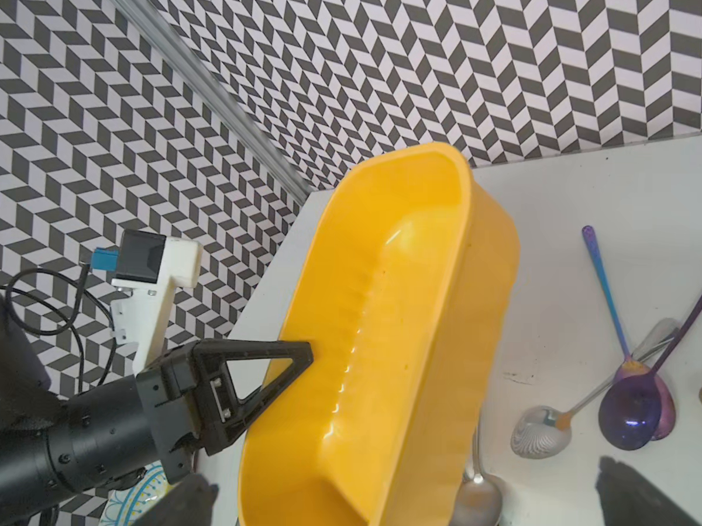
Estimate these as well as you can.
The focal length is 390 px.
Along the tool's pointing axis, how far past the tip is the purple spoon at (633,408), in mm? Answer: 160mm
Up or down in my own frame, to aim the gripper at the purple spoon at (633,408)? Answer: down
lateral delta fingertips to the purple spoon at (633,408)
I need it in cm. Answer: right by 19.1cm
